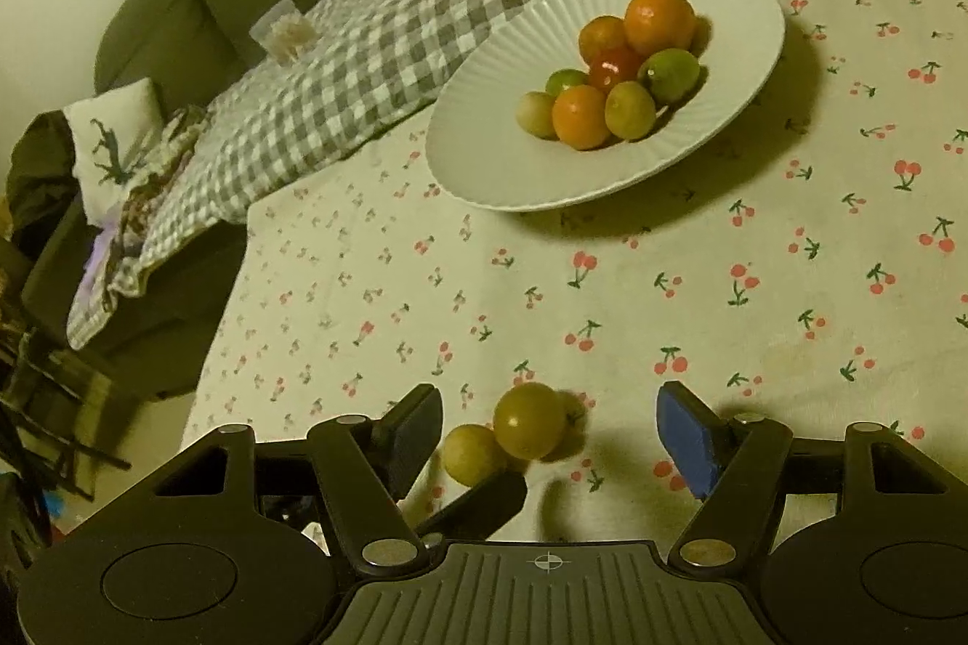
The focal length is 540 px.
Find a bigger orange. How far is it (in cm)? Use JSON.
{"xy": [579, 110], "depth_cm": 26.4}
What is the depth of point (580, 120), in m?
0.266
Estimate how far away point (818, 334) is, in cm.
17.1
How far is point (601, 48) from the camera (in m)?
0.289
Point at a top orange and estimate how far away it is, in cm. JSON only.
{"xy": [660, 19], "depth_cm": 25.9}
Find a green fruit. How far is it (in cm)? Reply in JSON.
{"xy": [668, 75], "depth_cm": 24.7}
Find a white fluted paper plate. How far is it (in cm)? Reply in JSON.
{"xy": [482, 160], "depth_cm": 28.8}
